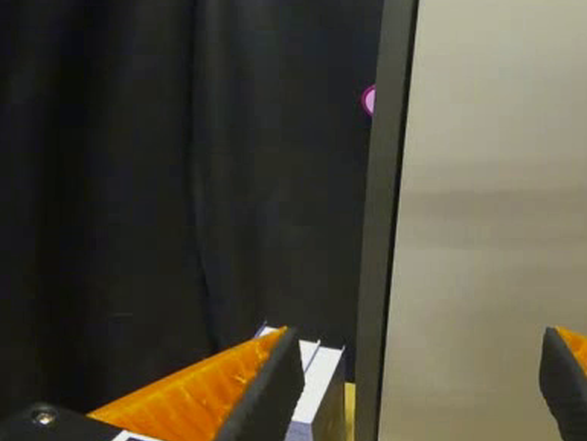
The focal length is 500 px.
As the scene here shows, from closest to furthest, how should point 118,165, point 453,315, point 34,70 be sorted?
point 453,315
point 34,70
point 118,165

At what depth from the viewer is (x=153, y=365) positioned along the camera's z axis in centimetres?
83.3

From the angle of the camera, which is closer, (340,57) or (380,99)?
(380,99)

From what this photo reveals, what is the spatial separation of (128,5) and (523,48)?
1.990 feet

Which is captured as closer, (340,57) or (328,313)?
(340,57)

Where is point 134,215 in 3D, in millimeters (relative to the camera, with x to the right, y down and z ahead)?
(-250, 1, 741)

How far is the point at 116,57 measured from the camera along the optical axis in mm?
641

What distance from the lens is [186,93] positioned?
0.733m

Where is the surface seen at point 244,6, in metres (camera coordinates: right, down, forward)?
(-0.088, -0.353, 0.666)

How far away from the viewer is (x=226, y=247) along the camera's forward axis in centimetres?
82.4

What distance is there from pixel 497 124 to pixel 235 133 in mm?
569

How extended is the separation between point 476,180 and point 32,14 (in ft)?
1.948

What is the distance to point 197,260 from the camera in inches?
33.10

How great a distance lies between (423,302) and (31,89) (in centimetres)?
56.8

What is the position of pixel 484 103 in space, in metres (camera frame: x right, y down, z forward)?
(0.091, -0.064, 0.215)

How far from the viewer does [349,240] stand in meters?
0.751

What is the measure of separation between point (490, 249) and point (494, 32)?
12.9cm

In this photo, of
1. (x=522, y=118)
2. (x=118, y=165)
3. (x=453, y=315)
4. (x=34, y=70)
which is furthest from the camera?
(x=118, y=165)

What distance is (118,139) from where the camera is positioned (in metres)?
0.687

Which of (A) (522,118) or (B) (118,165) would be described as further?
(B) (118,165)

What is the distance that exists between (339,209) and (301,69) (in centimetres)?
24.3

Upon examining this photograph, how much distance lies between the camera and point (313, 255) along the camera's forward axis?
30.73 inches

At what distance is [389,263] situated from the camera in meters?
0.267
